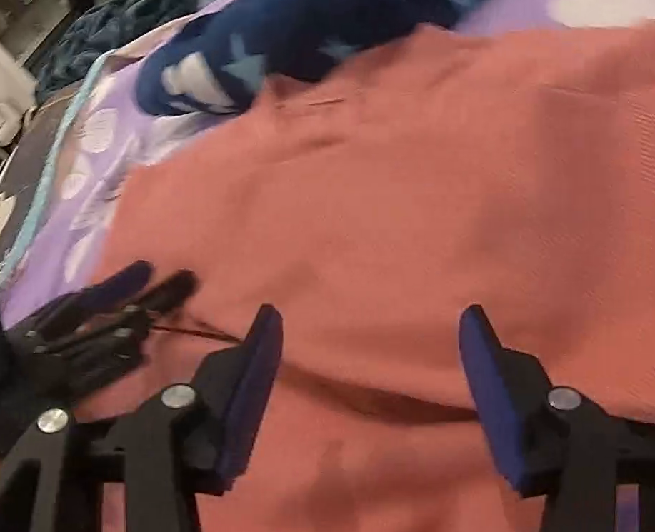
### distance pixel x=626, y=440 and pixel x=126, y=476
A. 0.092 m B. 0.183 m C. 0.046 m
A

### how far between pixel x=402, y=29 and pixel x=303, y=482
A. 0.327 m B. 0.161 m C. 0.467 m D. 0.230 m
D

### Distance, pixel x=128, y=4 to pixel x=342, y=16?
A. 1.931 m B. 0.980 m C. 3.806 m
B

